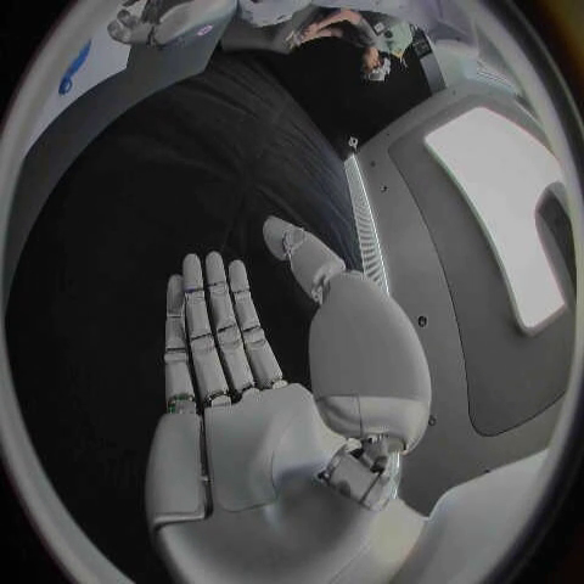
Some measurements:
Pixel (425, 327) is at a depth of 1.17 meters.
Of pixel (389, 254) and pixel (259, 207), the one in front from the camera's view is pixel (259, 207).
The extra depth of pixel (392, 229) over pixel (153, 286) is 1.17 meters.
The range from the camera to pixel (374, 214) is 1.84 meters.
Pixel (370, 134) appears at a camera distance of 1.95 meters.
